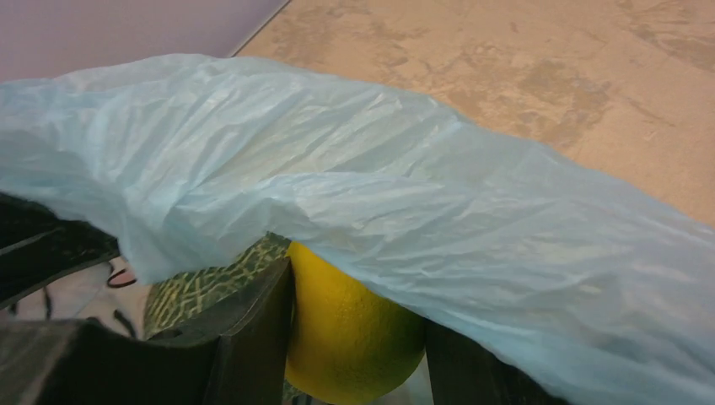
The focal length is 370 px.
Please compute the straight-line distance between the spot at (x=215, y=350) and the yellow lemon at pixel (x=354, y=337). No need to be exact.

Roughly 5cm

Are the camera and the yellow lemon at pixel (x=354, y=337) separated by more than 24cm?

No

Need depth of the spot at (x=215, y=350) from the camera. No need to be exact.

Roughly 6cm

Work out whether the spot at (x=430, y=340) or the spot at (x=655, y=177) is the more distant one.

The spot at (x=655, y=177)

So how far is the spot at (x=329, y=288) from the spot at (x=99, y=177)? No need to be exact.

Roughly 7cm

From where the camera is, is the spot at (x=211, y=229) the more distant one compared to the spot at (x=489, y=307)?

Yes

